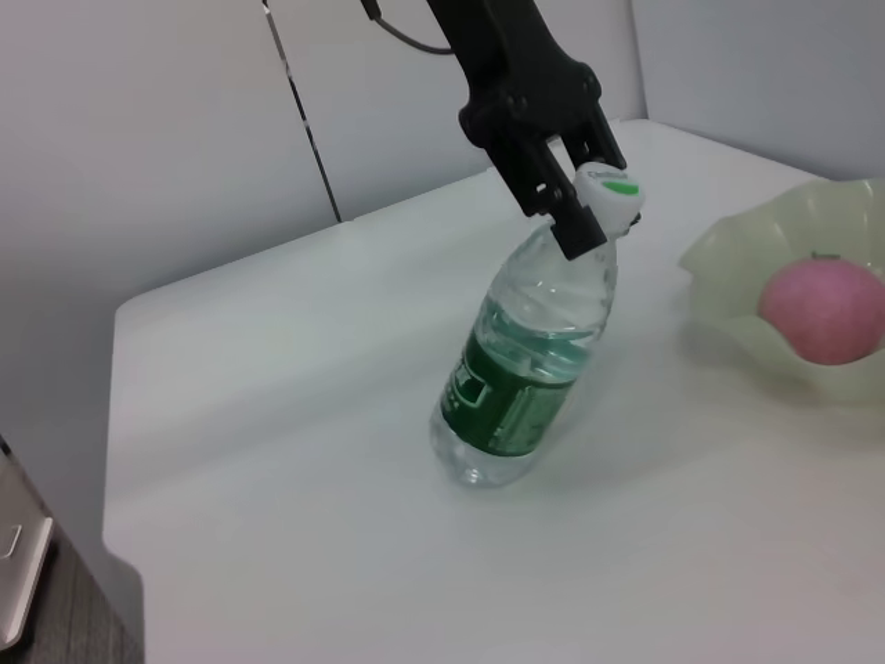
Someone directly behind the camera, looking where it looks, wants to face the white cap at (606, 190). Should they turn right or left?
right
If the robot shifts sideways to the camera's left, does it go away from or toward the white cap at (606, 190)?
away from
